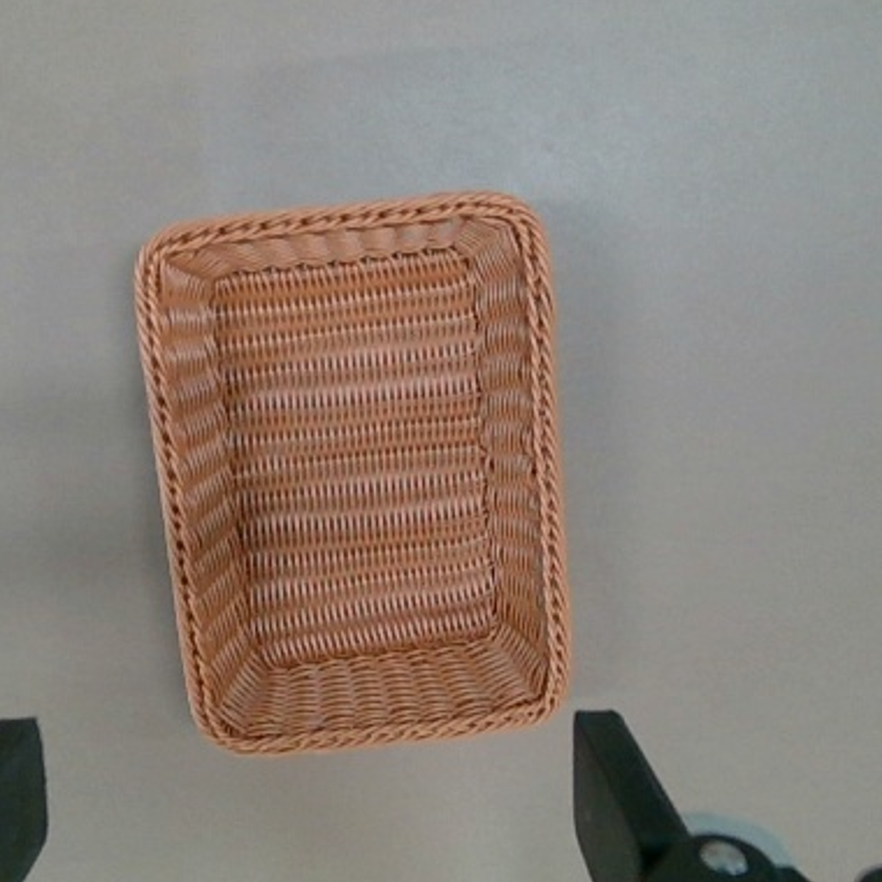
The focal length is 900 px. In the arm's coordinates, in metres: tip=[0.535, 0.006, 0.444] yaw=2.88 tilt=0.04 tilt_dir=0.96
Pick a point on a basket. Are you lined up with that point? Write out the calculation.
Basket: at (351, 358)
Going straight down, the gripper lands at: (356, 388)
Gap right in the image ≈ -0.003 m
Gap up in the image ≈ 0.021 m
Image right, in the arm's axes = (cos(yaw), sin(yaw)) = (cos(2.88), sin(2.88)) = (-0.966, 0.259)
Image up, in the arm's axes = (-sin(yaw), cos(yaw)) = (-0.259, -0.966)
Move = gap right · image right + gap up · image up = -0.003 · (-0.966, 0.259) + 0.021 · (-0.259, -0.966) = (-0.003, -0.021) m
Target = tip + move = (0.535, 0.006) + (-0.003, -0.021) = (0.532, -0.015) m
Length of the move = √((-0.003)² + (-0.021)²) = 0.021 m
Lined up (within 0.02 m)? 0.021 ≥ 0.02, so no
